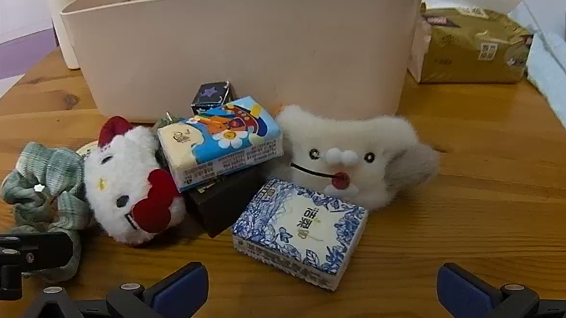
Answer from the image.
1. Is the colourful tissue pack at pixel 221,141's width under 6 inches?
yes
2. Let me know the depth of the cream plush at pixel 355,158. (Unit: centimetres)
20.0
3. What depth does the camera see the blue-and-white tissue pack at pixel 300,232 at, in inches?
7.3
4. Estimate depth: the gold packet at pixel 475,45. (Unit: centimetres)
31.2
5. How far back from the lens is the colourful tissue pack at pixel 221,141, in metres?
0.186
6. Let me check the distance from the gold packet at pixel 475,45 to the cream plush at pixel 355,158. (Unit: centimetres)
21.0
